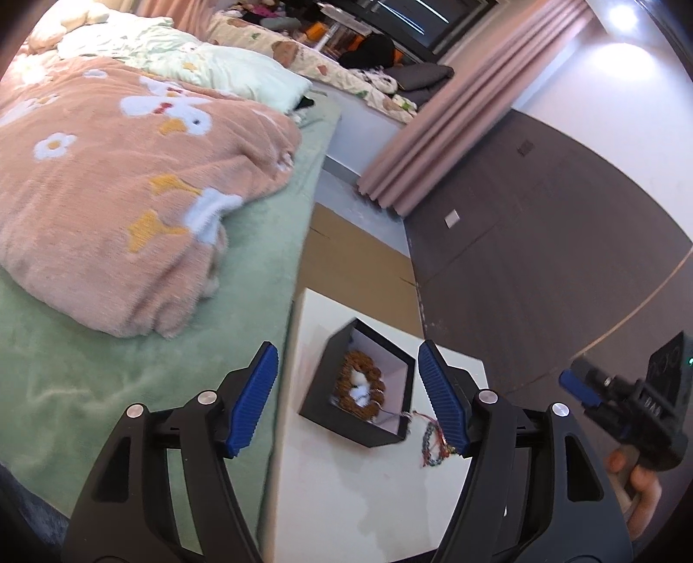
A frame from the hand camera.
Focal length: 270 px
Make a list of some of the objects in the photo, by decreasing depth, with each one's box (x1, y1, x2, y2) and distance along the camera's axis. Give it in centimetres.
1. grey pillow: [384, 62, 454, 91]; 143.8 cm
2. brown plush toy: [335, 350, 385, 421]; 31.6 cm
3. black open box: [299, 318, 415, 447]; 23.4 cm

